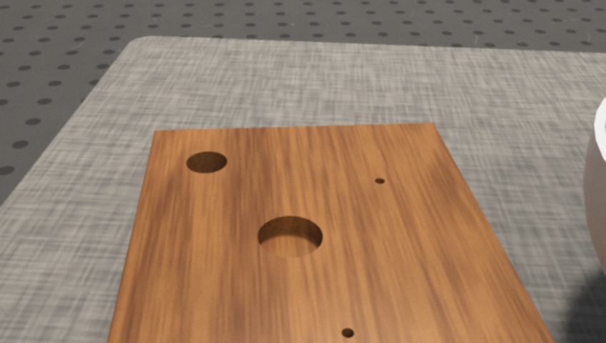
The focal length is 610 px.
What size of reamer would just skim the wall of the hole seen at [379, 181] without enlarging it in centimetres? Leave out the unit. 0.5
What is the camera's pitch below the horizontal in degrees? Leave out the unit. 33
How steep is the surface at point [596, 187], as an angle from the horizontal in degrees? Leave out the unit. 86
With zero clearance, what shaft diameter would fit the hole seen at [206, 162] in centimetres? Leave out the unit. 2.1
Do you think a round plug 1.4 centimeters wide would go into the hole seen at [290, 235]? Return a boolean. True
